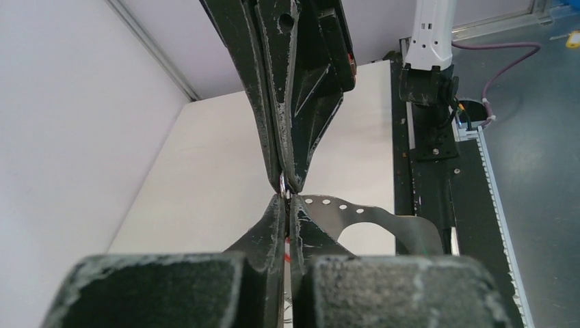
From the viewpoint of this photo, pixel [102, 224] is 75.5 cm away.
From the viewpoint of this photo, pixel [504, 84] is 58.5 cm away.
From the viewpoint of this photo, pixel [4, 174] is 58.5 cm away.
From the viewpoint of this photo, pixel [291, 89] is 14.5 cm away.
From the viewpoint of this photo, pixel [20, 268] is 59.5 cm away.
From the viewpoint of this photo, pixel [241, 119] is 86.7 cm away.
